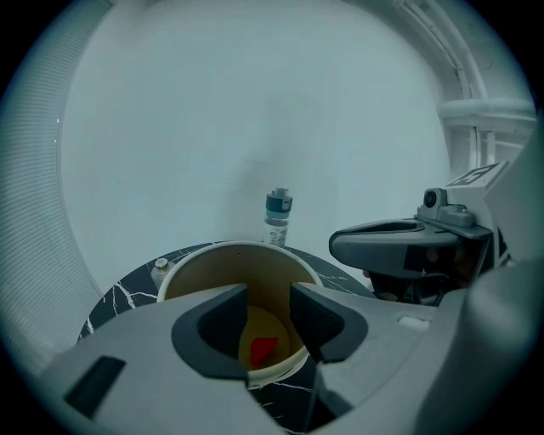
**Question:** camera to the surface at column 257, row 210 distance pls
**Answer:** About 24 inches

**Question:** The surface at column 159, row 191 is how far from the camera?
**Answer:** About 21 inches

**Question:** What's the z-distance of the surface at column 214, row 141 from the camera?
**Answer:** About 19 inches

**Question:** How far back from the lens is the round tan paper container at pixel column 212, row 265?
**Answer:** About 7 inches

